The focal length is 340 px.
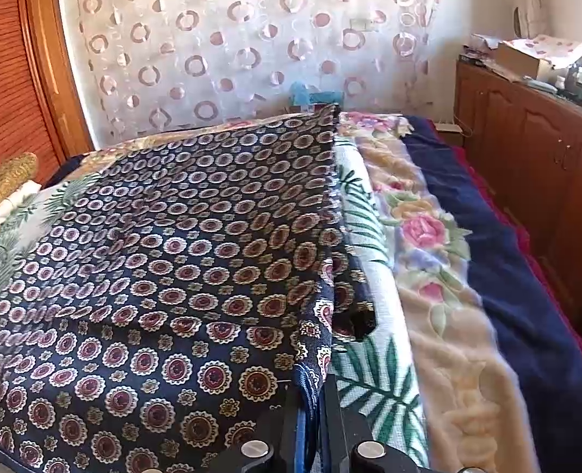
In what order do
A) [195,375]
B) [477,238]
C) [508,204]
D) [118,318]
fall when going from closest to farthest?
[195,375], [118,318], [477,238], [508,204]

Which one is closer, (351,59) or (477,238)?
(477,238)

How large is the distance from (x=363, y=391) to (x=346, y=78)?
1.94 meters

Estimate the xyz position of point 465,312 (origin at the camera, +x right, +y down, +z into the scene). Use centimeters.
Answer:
(27.8, 11.3, 48.4)

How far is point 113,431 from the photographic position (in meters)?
0.12

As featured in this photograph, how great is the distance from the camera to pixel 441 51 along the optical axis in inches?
64.80

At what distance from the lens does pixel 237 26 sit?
5.367 feet

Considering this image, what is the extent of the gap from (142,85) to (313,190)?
2079 mm

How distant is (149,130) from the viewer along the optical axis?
1996 millimetres

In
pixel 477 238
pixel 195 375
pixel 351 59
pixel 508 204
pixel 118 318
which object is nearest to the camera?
pixel 195 375

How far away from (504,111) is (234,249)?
5.236 feet

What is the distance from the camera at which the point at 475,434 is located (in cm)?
32.9

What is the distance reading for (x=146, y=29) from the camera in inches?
63.40

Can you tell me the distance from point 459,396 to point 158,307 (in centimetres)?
40.0

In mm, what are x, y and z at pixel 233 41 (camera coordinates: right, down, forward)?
(-335, -1123, 1689)

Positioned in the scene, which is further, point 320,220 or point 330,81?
point 330,81

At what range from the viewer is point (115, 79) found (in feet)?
5.86

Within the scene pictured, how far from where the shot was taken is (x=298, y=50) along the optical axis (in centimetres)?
172.7

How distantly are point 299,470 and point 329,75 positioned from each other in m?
2.00

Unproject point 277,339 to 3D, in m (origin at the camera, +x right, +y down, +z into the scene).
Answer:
(-0.007, 0.047, 0.151)

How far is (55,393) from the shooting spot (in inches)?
5.44

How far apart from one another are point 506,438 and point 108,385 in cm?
43.8

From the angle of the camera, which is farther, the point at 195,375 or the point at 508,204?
the point at 508,204
